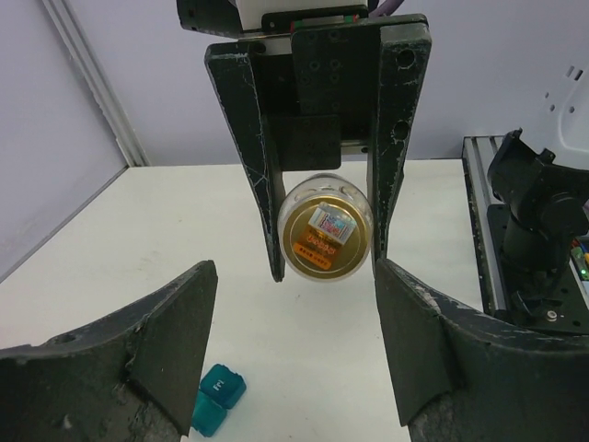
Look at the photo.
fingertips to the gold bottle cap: 0.023 m
